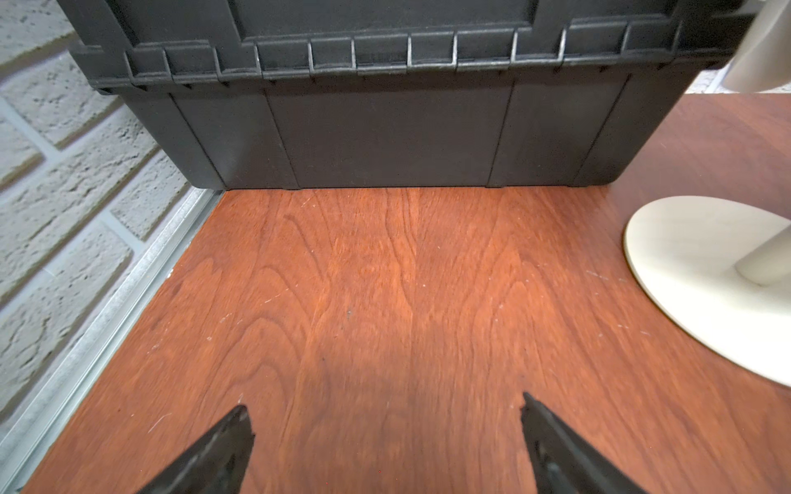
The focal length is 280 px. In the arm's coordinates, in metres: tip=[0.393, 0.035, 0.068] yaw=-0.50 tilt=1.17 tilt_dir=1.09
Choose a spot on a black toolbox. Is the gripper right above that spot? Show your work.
Black toolbox: pixel (276, 93)
Going straight down, the gripper lands at: (396, 443)
Offset right in the picture ≈ -0.073 m
Offset up in the picture ≈ 0.175 m
Picture right, in the arm's axes = (cos(yaw), sin(yaw)) = (cos(-0.50), sin(-0.50)) = (0.878, -0.479)
Picture up, in the arm's axes = (-sin(yaw), cos(yaw)) = (0.479, 0.878)
Move = offset right · picture right + offset up · picture up = -0.073 · (0.878, -0.479) + 0.175 · (0.479, 0.878) = (0.020, 0.189) m
Goal = tip + move = (0.393, 0.035) + (0.020, 0.189) = (0.413, 0.224) m
Length of the move = √(0.020² + 0.189²) = 0.190 m
Lined up (within 0.02 m)? 0.190 ≥ 0.02, so no
